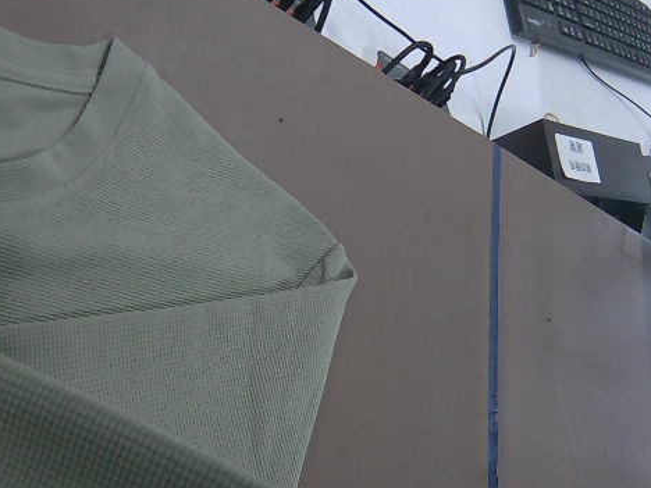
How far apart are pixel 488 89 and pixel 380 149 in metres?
0.349

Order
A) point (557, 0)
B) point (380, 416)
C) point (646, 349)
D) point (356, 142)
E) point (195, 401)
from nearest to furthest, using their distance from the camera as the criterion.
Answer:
point (195, 401)
point (380, 416)
point (356, 142)
point (646, 349)
point (557, 0)

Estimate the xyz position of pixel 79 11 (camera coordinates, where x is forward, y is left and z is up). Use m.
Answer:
(0.329, 0.125, 0.118)

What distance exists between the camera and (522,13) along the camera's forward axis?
0.831 m

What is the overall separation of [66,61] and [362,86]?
0.693 ft

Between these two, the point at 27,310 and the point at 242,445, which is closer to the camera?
the point at 27,310

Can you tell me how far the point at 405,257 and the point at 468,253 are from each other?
71mm

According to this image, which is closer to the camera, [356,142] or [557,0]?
[356,142]

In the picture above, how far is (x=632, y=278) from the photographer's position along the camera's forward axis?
2.170 ft

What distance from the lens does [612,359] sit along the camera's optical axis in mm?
599

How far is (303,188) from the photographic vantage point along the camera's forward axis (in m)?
0.401

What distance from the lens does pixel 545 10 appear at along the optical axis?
2.869ft

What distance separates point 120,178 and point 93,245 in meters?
0.040

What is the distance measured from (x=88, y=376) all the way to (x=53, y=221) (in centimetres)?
7.2

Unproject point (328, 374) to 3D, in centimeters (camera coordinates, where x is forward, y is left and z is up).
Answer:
(38.0, -0.2, -7.7)

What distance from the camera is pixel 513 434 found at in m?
0.478

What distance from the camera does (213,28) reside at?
38.4 cm

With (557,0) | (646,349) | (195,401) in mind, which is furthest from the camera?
(557,0)

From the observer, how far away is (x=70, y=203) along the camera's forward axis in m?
0.300

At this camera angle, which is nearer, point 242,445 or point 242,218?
point 242,445

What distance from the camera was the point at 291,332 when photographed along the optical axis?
36.1 cm

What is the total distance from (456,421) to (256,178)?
0.706ft

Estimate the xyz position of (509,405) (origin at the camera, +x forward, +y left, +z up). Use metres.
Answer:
(0.483, -0.137, -0.120)
